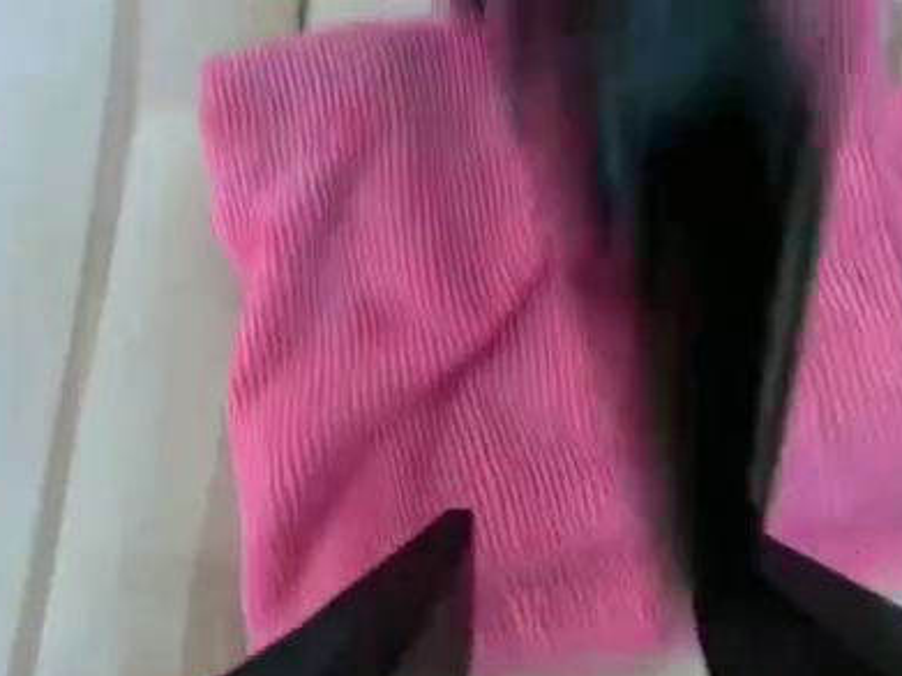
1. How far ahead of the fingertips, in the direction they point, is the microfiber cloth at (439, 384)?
4.8 cm
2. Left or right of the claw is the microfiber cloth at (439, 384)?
left
